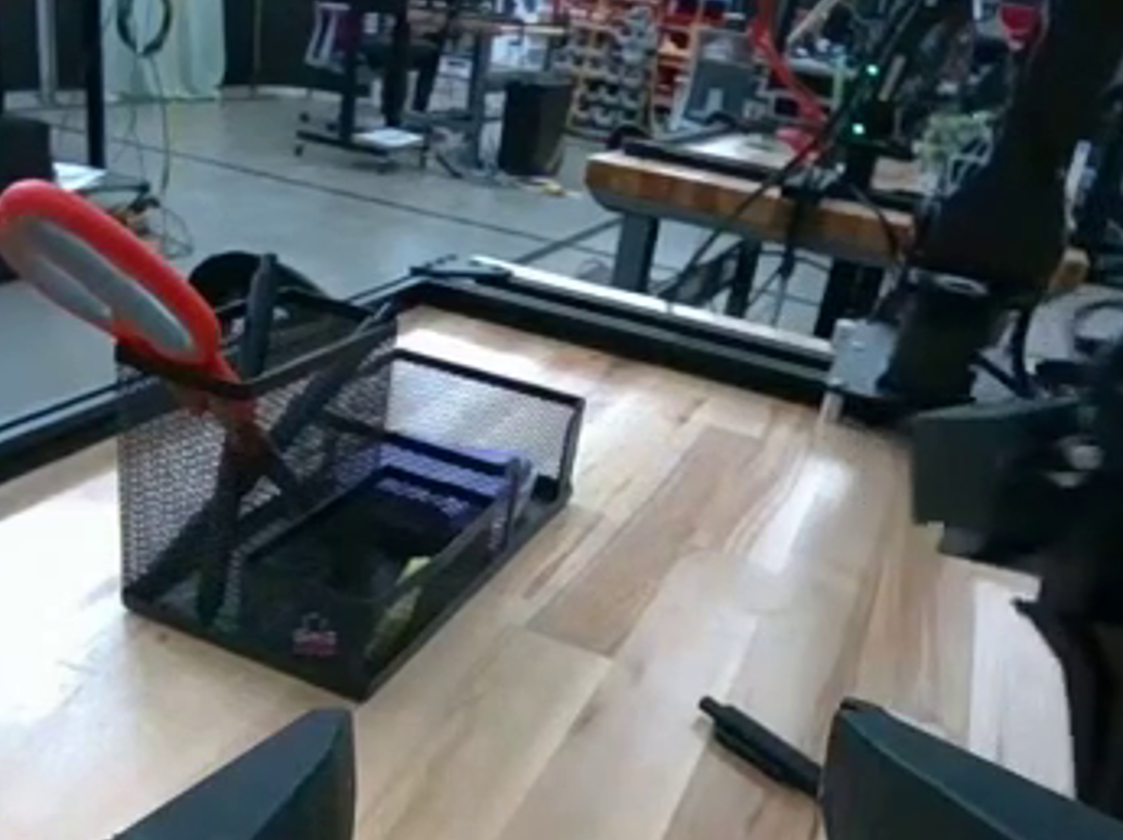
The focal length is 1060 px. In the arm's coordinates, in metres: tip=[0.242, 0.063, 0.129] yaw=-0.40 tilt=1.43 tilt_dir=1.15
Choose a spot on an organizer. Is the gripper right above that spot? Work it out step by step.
Organizer: at (310, 551)
Where the gripper would land: below the picture
Offset right in the picture ≈ -0.069 m
Offset up in the picture ≈ 0.265 m
Picture right, in the arm's axes = (cos(yaw), sin(yaw)) = (cos(-0.40), sin(-0.40)) = (0.921, -0.389)
Picture up, in the arm's axes = (-sin(yaw), cos(yaw)) = (0.389, 0.921)
Move = offset right * picture right + offset up * picture up = -0.069 * (0.921, -0.389) + 0.265 * (0.389, 0.921) = (0.040, 0.271) m
Goal = tip + move = (0.242, 0.063) + (0.040, 0.271) = (0.282, 0.334) m
Distance to move = sqrt(0.040^2 + 0.271^2) = 0.274 m
Lined up (within 0.02 m)? 0.274 >= 0.02, so no
